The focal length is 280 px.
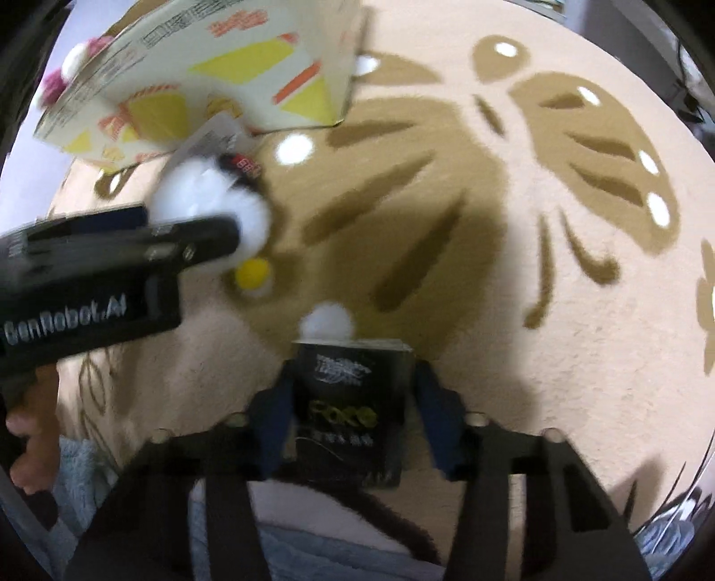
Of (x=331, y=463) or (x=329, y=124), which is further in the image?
(x=329, y=124)

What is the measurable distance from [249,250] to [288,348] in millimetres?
47

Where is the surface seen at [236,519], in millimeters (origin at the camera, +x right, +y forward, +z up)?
(-26, 41, -48)

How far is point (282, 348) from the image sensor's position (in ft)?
0.399

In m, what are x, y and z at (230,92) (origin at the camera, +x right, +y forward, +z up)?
(-0.062, 0.098, 0.100)

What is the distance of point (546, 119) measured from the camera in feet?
0.374

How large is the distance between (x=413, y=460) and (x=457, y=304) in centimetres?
7.3

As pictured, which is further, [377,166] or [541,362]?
[377,166]

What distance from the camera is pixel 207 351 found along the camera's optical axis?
4.96 inches

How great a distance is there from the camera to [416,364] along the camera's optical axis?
0.104 metres

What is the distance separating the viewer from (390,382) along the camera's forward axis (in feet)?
0.321

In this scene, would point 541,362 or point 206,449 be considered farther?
point 541,362

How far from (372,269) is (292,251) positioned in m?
0.039

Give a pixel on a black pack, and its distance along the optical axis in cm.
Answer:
[348, 402], 9.9 cm

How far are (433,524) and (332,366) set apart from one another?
0.101m

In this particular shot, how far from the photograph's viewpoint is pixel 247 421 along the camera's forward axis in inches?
2.96

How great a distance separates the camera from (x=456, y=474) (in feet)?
0.206

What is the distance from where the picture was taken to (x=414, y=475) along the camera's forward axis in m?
0.107
